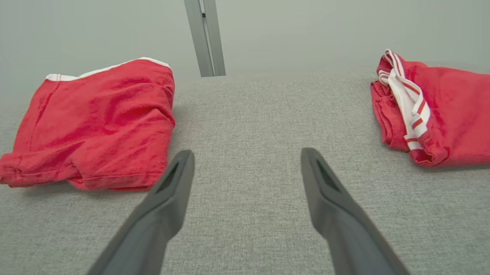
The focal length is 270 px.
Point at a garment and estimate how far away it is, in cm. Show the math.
Location: (101, 114)
Endpoints: (20, 124), (174, 124)
Span in pixels = 174 − 20 = 154 px
Actual span ≈ 16.4 cm
Depth = focal length × actual span ÷ span in pixels = 270 × 16.4 ÷ 154 = 28.8 cm
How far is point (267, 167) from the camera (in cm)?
25.2
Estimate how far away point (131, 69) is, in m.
0.30
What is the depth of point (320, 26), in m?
0.68
